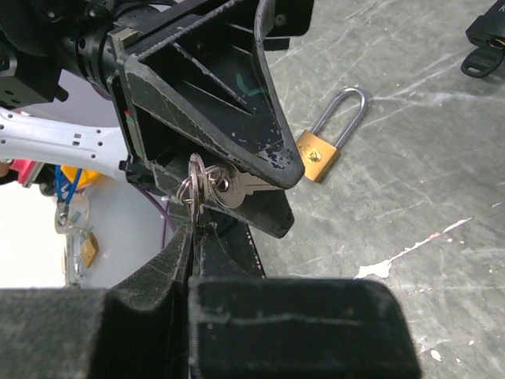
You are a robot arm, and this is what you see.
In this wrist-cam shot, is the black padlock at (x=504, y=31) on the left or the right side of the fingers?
right
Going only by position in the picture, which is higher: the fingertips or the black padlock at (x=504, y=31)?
the black padlock at (x=504, y=31)
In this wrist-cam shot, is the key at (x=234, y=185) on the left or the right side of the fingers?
right
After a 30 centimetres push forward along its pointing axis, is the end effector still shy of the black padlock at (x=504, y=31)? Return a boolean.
false
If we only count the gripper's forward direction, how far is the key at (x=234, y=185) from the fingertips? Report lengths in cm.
2.1
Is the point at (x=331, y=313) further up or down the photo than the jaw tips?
down
